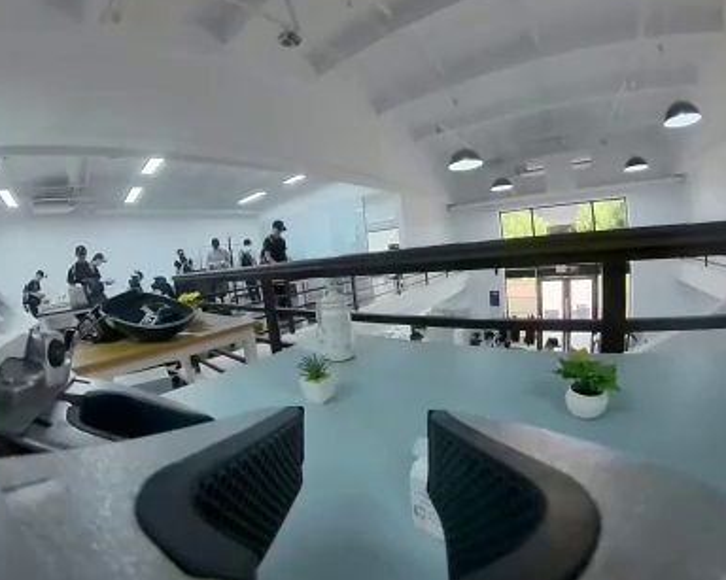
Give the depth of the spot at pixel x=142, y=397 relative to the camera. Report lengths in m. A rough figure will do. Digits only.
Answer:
0.17
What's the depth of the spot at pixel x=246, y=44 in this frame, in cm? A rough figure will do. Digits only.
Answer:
258
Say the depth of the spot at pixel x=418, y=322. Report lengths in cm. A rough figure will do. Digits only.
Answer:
95
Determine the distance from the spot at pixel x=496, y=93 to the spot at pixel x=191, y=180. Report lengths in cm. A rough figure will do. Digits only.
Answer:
624
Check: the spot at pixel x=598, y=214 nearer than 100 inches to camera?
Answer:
No
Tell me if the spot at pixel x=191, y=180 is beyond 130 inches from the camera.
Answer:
Yes
